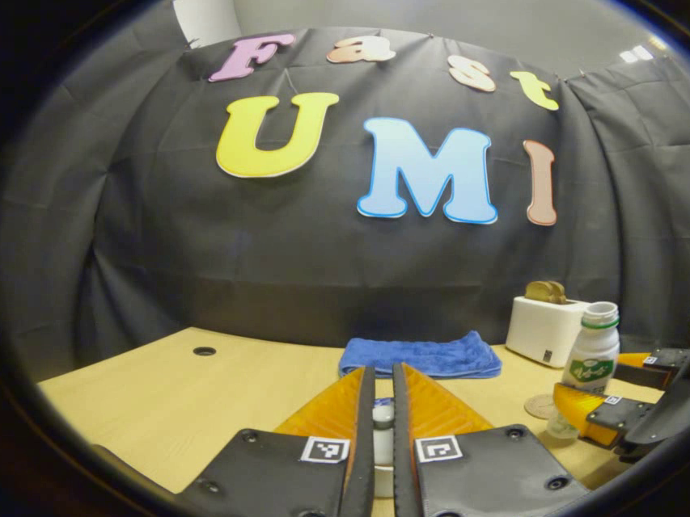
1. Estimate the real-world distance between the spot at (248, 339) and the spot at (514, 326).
75.0 cm
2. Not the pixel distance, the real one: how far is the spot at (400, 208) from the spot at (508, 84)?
81.9 cm
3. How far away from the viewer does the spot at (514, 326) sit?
57.8 cm
